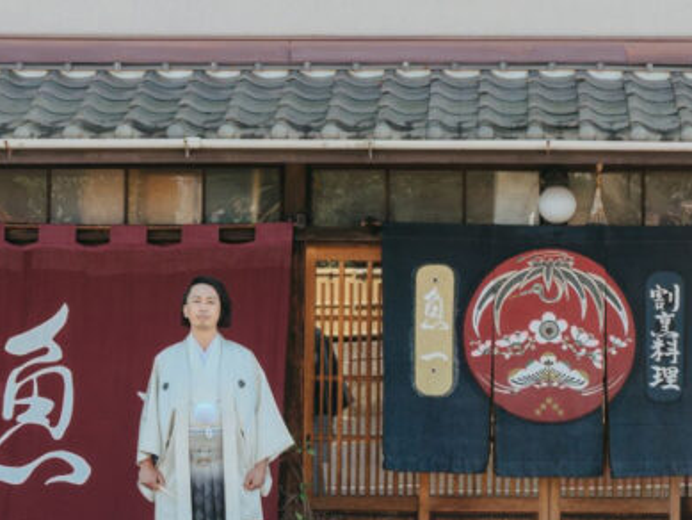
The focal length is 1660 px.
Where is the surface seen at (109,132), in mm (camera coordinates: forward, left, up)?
(10060, 1395, 758)

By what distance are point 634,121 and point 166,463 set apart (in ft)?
11.3

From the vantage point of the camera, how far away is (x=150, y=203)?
11.3 metres

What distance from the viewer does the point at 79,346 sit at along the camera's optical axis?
1105 centimetres

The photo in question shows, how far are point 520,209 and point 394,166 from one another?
2.93 ft

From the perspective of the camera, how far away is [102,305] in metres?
11.1

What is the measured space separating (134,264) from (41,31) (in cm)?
169

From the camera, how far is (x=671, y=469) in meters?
10.7

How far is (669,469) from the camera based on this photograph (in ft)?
34.9

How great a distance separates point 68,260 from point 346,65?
2216mm

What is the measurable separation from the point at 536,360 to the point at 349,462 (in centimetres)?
147

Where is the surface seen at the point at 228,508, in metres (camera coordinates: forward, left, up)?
(10.02, 0.69, -1.47)

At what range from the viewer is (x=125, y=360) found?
11.0m

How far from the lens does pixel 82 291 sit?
11.1 metres

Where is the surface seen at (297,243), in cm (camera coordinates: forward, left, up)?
(1115, 31, 11)

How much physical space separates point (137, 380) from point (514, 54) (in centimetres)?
326

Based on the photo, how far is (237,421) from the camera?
10010 mm

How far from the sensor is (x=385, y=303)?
1086cm
